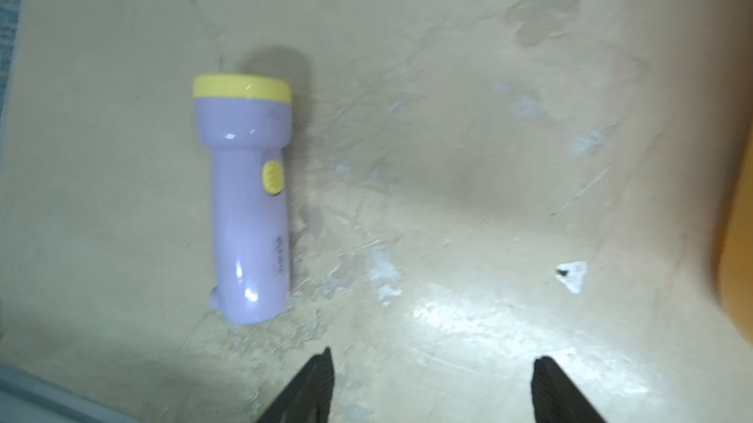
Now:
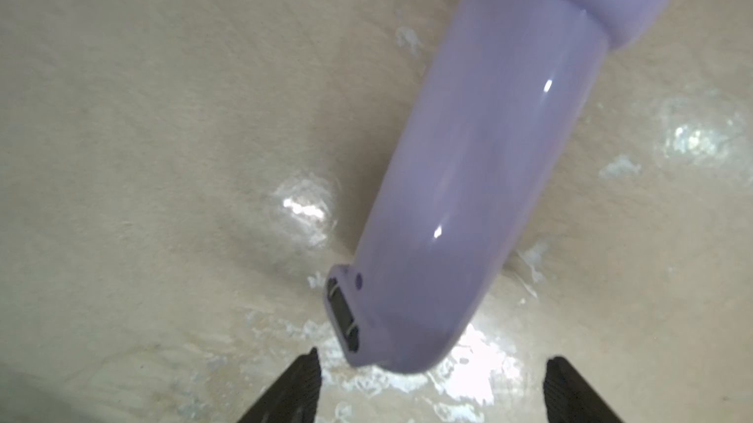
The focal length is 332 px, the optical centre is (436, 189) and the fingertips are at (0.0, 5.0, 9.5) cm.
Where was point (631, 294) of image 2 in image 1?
[444, 171]
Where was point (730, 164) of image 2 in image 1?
[455, 73]
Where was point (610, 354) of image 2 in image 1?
[455, 214]
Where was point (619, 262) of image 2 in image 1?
[426, 155]
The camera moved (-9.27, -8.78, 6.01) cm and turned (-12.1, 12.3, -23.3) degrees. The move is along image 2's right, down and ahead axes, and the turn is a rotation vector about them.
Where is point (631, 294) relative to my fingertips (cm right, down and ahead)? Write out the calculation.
Same point in image 1: (444, 171)
Lens distortion: small
With the camera's turn undone = (444, 171) rotated by (12.1, -12.3, 23.3) degrees = (394, 90)
Parallax in x = 394 - 631 = -237 px
Pixels from centre = 394 - 436 = -42 px
Depth = (focal length · move right - pixels from centre · move ahead) / parallax = (332 · (-9.27) - (-42) · 6.01) / (-237) = (-3077.64 - (-252.42)) / (-237) = -2825.22 / (-237) = 11.9 cm
Right of the camera ≈ 7.0 cm
Down from the camera ≈ 3.5 cm
Offset = (right, down, depth) - fingertips = (7.0, 3.5, 11.9) - (0.0, 5.0, 9.5) = (7.0, -1.5, 2.4) cm
If I closed now, would that point be between the fingertips? no
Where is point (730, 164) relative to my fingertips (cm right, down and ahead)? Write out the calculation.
Same point in image 1: (455, 73)
Lens distortion: small
With the camera's turn undone = (455, 73) rotated by (12.1, -12.3, 23.3) degrees = (447, -6)
Parallax in x = 447 - 730 = -283 px
Pixels from centre = 447 - 436 = 11 px
Depth = (focal length · move right - pixels from centre · move ahead) / parallax = (332 · (-9.27) - 11 · 6.01) / (-283) = (-3077.64 - 66.11) / (-283) = -3143.75 / (-283) = 11.1 cm
Right of the camera = (x - centre x) · depth / focal length = (730 - 436) · 11.1 / 332 = 9.8 cm
Down from the camera = (y - centre y) · depth / focal length = (164 - 189) · 11.1 / 332 = -0.8 cm
Offset = (right, down, depth) - fingertips = (9.8, -0.8, 11.1) - (0.0, 5.0, 9.5) = (9.8, -5.8, 1.6) cm
If I closed now, would that point be between the fingertips? no
